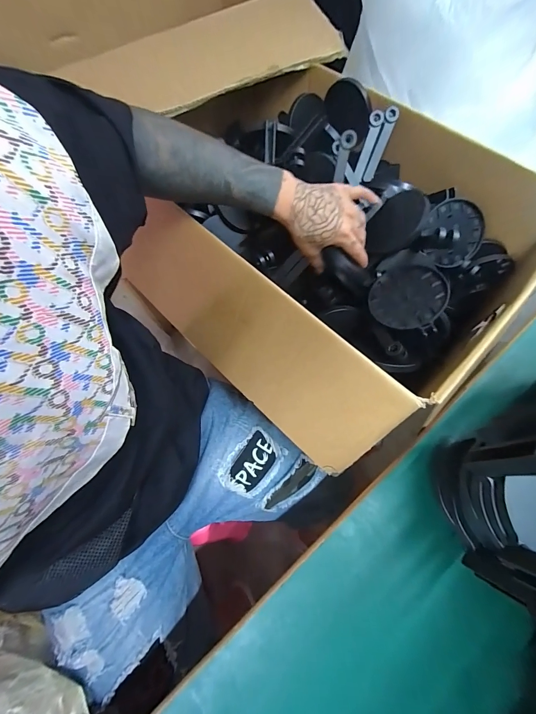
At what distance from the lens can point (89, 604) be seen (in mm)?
411

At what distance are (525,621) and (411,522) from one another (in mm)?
122

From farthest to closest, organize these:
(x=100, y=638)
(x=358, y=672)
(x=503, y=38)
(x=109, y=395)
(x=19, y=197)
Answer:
(x=503, y=38), (x=100, y=638), (x=358, y=672), (x=109, y=395), (x=19, y=197)

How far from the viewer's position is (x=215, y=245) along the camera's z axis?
40.2cm

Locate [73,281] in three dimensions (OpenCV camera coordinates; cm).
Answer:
(-12.2, -4.7, 18.9)

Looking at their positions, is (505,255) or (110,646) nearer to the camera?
(110,646)

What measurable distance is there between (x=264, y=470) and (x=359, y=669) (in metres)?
0.252

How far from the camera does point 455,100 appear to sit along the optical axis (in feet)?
1.868

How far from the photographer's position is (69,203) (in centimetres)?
17.7

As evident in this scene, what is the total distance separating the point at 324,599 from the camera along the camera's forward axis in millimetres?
302

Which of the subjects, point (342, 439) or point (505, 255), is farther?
point (505, 255)

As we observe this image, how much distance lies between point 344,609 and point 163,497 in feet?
0.861

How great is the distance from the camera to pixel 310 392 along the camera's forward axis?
1.311 feet

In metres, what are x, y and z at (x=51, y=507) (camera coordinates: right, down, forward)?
(-0.196, 0.136, 0.275)

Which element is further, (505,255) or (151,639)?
(505,255)

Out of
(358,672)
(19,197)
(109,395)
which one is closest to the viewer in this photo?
(19,197)

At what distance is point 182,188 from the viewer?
34.0 centimetres

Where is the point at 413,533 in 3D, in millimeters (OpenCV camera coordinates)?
(151, 182, 314)

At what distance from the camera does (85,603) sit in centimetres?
41.0

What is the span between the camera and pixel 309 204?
37.8cm

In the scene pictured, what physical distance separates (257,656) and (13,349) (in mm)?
341

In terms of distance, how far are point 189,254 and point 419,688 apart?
551 millimetres

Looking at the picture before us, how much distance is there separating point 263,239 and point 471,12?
0.462 m
